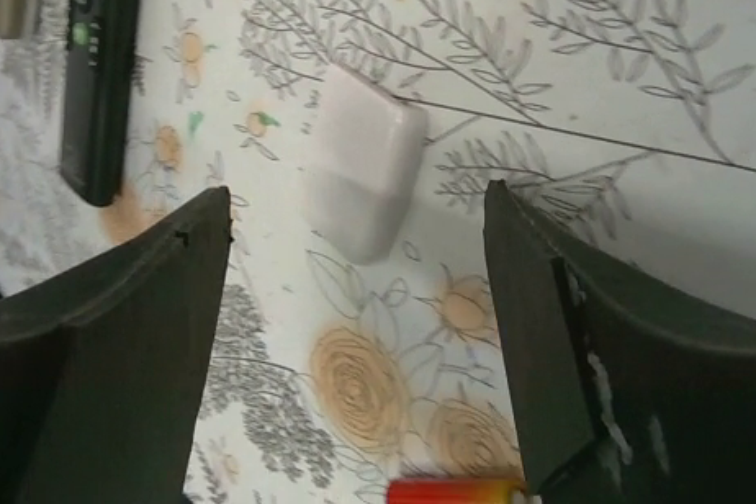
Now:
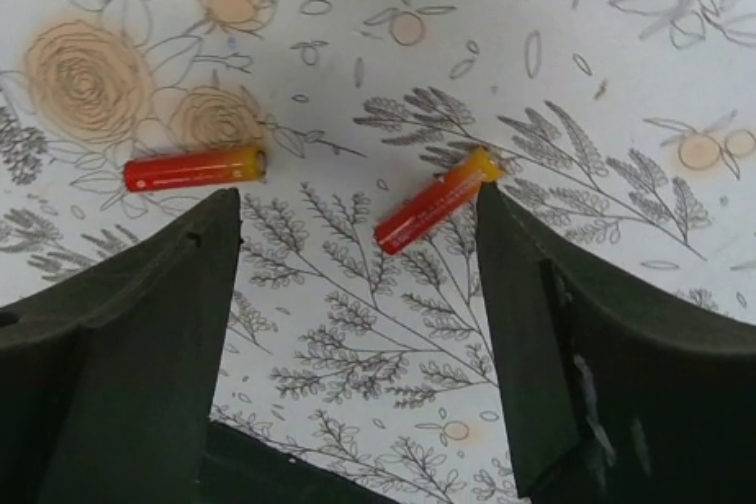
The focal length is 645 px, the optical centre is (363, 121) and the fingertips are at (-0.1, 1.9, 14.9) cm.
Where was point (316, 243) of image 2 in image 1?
out of view
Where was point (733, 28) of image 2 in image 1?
out of view
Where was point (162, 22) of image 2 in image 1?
[406, 328]
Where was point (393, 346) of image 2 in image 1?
out of view
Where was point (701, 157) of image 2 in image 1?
out of view
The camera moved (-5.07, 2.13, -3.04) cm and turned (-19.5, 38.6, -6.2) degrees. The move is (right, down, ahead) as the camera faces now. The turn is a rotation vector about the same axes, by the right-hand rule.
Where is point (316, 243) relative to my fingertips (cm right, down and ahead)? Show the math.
In image 1: out of view, so can't triangulate
Depth ≈ 20.6 cm
Right of the camera = (x − centre x) × depth / focal length = (316 − 363) × 20.6 / 645 = -1.5 cm
Down from the camera = (y − centre y) × depth / focal length = (243 − 121) × 20.6 / 645 = 3.9 cm
From the fingertips = (right, down, depth) − fingertips = (-1.5, 3.9, 20.6) − (-0.1, 1.9, 14.9) = (-1.4, 2.0, 5.7) cm
Between the fingers? no
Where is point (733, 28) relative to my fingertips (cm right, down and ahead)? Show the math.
In image 1: out of view, so can't triangulate
Depth ≈ 16.6 cm
Right of the camera = (x − centre x) × depth / focal length = (733 − 363) × 16.6 / 645 = 9.5 cm
Down from the camera = (y − centre y) × depth / focal length = (28 − 121) × 16.6 / 645 = -2.4 cm
From the fingertips = (right, down, depth) − fingertips = (9.5, -2.4, 16.6) − (-0.1, 1.9, 14.9) = (9.6, -4.3, 1.7) cm
Between the fingers? no
